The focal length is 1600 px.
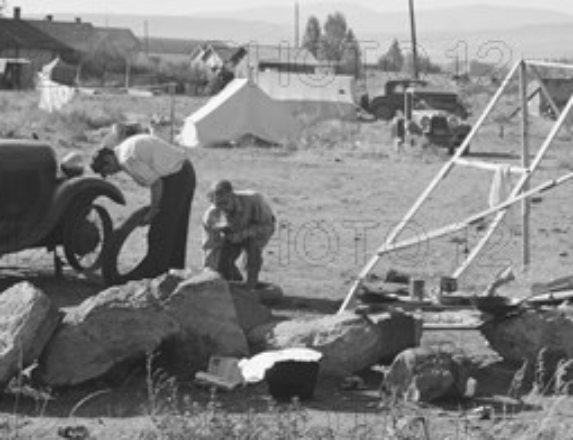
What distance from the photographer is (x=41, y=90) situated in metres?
53.0

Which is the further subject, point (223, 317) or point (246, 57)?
point (246, 57)

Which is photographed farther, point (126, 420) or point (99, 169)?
point (99, 169)

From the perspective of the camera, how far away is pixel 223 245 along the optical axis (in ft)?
42.4

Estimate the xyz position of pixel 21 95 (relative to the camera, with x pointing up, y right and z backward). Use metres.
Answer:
(4.24, -8.96, -55.20)

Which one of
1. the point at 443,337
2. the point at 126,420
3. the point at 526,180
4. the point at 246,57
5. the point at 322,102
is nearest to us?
the point at 126,420

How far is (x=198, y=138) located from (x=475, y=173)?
11.5 m

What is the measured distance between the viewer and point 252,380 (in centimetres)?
928

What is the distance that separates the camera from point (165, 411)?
8.24m

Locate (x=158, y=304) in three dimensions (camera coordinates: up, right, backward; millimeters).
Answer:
(-505, -764, -9713)

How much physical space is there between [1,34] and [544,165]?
50.5 m

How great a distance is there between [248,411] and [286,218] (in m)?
12.3

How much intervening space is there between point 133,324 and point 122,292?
0.39m

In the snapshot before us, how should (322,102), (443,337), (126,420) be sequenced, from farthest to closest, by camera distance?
1. (322,102)
2. (443,337)
3. (126,420)

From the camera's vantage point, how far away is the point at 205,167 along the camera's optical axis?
30.1 m

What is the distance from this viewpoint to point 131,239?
1621cm

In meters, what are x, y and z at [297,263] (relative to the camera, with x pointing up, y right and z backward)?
(-0.43, 0.11, -15.86)

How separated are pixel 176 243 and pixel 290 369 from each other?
4555mm

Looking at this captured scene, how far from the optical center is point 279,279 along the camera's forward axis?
1459cm

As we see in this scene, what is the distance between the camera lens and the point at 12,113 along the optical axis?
4248cm

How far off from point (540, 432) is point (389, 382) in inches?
70.7

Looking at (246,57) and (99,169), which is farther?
(246,57)

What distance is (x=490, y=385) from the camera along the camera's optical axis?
385 inches
